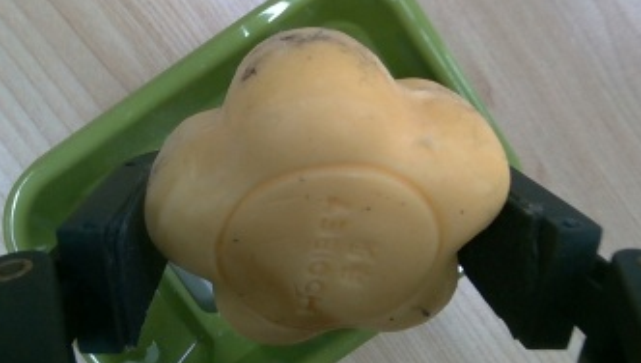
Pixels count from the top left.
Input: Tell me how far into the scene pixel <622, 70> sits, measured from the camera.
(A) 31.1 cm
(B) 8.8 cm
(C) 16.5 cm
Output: C
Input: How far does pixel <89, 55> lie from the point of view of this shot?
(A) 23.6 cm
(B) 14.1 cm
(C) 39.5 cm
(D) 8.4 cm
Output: B
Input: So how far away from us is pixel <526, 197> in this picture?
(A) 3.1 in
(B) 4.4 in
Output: A
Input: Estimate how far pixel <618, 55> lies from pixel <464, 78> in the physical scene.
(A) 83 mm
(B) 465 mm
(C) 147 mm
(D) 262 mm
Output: A
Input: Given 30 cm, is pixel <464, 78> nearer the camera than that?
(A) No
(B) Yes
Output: B
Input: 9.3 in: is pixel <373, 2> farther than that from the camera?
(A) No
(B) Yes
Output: A
